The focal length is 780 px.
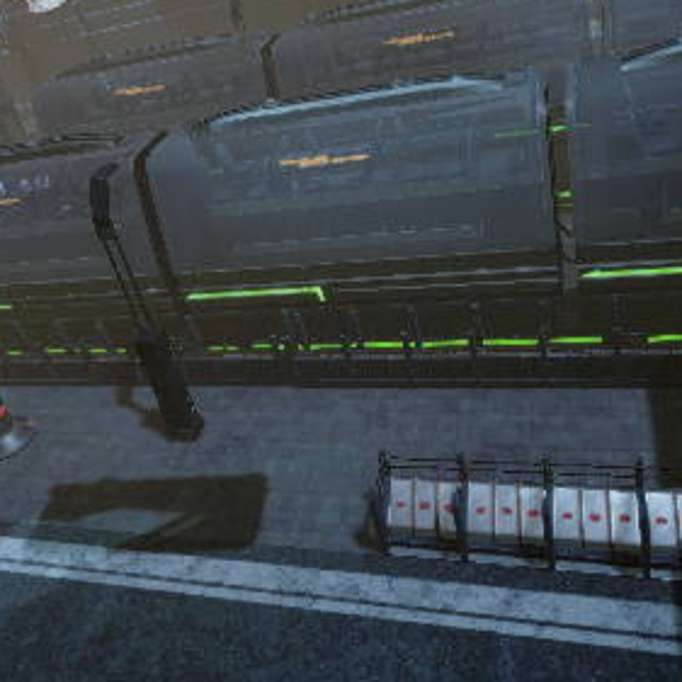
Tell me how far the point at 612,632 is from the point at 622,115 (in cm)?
1312

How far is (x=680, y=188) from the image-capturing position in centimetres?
1624

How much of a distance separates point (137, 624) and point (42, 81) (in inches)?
1489

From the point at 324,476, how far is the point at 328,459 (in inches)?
16.4

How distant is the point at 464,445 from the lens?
14.1m

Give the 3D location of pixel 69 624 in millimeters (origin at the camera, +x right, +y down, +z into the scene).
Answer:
(-4471, 4563, 12554)

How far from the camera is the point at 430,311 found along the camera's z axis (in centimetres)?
1629

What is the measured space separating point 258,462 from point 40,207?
859 centimetres

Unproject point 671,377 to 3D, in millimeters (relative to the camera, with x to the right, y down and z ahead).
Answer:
(5493, 534, 14174)

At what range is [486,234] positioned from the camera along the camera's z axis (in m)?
16.7

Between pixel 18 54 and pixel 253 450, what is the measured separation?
34.8 m

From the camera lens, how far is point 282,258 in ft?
56.9

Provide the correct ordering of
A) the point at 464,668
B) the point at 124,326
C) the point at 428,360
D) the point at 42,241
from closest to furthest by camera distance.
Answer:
the point at 464,668 < the point at 428,360 < the point at 124,326 < the point at 42,241

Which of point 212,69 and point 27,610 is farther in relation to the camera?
point 212,69

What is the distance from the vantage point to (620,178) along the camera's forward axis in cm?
1636

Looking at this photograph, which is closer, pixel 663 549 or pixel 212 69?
pixel 663 549

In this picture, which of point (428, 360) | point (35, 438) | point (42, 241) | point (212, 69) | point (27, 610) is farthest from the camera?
point (212, 69)

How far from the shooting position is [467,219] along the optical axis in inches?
670

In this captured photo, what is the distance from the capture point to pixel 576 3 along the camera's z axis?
33.6 meters

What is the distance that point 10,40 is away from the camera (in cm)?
3918

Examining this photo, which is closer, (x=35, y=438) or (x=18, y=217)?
(x=35, y=438)

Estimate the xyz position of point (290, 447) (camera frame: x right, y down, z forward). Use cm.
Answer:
(-106, 196, 1492)

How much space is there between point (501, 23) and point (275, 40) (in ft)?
51.4
